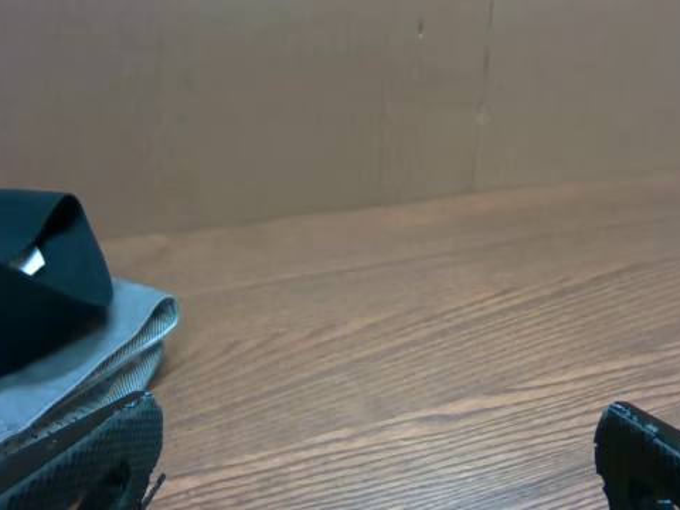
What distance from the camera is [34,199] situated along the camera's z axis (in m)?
0.34

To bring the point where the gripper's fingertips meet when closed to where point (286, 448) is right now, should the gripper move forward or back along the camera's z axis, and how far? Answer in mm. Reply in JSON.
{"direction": "forward", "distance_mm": 206}

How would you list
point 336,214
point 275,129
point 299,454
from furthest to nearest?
point 336,214, point 275,129, point 299,454

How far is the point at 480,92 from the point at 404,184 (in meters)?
0.16

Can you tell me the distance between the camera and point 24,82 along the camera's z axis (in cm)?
48.9

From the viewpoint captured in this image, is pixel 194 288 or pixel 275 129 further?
pixel 275 129

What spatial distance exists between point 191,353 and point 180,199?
0.26m

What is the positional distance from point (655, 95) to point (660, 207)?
0.20m

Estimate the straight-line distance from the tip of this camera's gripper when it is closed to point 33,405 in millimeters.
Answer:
233

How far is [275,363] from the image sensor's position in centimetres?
37.4

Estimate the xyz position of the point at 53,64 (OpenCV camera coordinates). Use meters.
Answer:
(-0.286, -0.191, 0.487)

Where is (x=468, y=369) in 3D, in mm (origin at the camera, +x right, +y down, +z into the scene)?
(101, 90, 355)

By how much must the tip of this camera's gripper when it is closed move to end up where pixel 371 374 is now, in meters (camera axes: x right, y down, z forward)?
(0.017, 0.059, 0.261)

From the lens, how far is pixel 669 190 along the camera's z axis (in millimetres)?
671

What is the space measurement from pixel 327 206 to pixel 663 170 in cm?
59.9

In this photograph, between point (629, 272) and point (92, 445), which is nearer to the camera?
point (92, 445)

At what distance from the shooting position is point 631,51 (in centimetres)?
63.8

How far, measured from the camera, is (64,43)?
480 millimetres

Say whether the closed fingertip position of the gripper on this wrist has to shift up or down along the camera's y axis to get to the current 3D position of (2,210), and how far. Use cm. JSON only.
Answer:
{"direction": "up", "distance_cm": 6.4}

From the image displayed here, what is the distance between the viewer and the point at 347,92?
56.9cm

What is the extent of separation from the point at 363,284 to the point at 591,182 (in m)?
0.48

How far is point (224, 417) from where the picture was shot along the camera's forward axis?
0.33 metres

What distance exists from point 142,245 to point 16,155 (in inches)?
6.05

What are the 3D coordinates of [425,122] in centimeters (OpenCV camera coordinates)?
(11.6, -17.8, 61.3)

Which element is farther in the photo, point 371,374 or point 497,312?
point 497,312

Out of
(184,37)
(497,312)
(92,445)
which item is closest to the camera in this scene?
(92,445)

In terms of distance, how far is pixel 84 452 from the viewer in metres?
0.07
